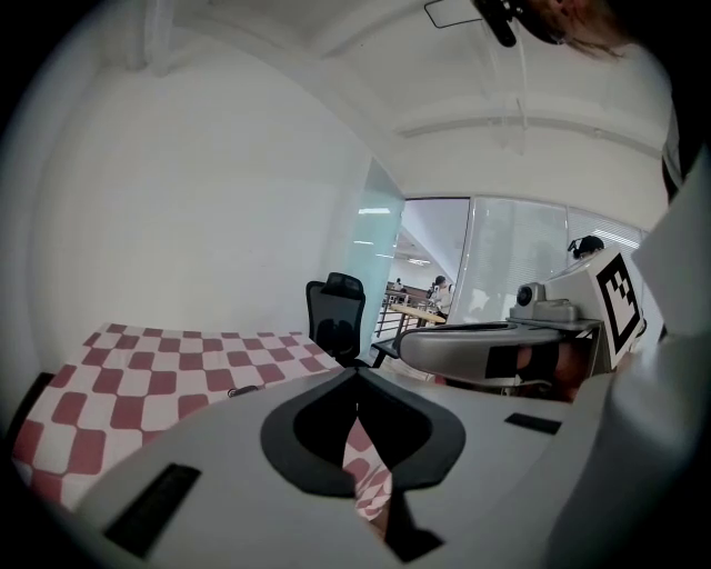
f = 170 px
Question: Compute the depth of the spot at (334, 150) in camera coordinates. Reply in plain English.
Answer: The spot at (334, 150) lies at roughly 4.2 feet from the camera.

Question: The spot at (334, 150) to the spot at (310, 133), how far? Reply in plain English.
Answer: Measured point to point, the spot at (334, 150) and the spot at (310, 133) are 0.9 feet apart.

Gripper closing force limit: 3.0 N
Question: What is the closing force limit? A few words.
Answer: 3.0 N

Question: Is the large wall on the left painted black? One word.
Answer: No

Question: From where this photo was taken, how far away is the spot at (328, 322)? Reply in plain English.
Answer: The z-distance from the camera to the spot at (328, 322) is 4.0 feet.

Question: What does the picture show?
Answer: A fisheye view from a gripper in a white room, with a checkered cloth on a table, an office chair, another gripper-like device and glass panels looking out to a wider space.

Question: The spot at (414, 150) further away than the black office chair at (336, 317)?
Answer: yep

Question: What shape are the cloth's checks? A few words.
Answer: Roughly square

